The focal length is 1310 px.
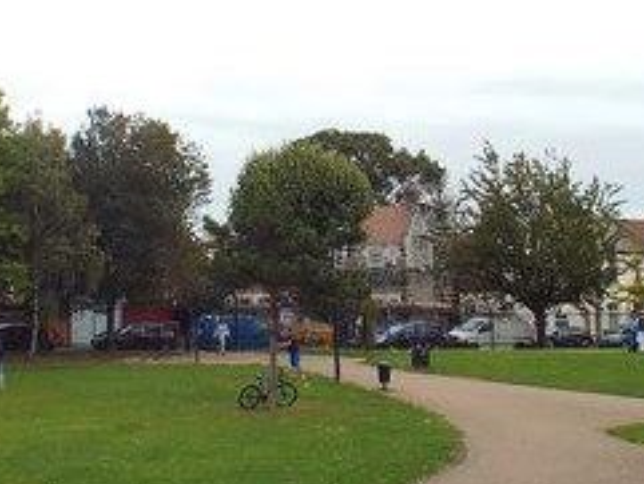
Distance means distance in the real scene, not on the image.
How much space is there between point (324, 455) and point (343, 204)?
16672 millimetres

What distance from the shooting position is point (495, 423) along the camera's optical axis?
81.1ft

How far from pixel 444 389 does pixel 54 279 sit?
2276 cm

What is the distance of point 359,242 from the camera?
1468 inches

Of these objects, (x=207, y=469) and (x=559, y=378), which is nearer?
(x=207, y=469)

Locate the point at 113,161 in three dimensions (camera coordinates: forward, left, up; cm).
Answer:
(5831, 938, 360)

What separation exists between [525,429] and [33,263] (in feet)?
95.9

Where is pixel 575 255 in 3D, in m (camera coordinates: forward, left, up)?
(71.06, -13.41, -0.70)

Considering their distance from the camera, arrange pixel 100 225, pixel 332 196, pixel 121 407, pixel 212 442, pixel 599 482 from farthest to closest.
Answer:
1. pixel 100 225
2. pixel 332 196
3. pixel 121 407
4. pixel 212 442
5. pixel 599 482

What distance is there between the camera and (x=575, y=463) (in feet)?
61.7

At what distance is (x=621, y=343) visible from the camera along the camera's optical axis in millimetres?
70503

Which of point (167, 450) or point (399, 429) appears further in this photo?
point (399, 429)

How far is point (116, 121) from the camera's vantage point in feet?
195

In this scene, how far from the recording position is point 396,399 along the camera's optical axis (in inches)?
1184

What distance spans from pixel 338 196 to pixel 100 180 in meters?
25.4

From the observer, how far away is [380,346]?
6432cm

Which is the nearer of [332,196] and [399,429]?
[399,429]

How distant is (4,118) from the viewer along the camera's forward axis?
4772 cm

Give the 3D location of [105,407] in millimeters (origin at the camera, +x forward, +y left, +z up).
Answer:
(27397, 4567, -3494)

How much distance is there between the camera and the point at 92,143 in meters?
58.8

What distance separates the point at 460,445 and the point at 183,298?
43.1m

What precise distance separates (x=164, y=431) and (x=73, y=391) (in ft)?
35.3

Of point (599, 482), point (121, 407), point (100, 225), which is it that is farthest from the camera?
point (100, 225)
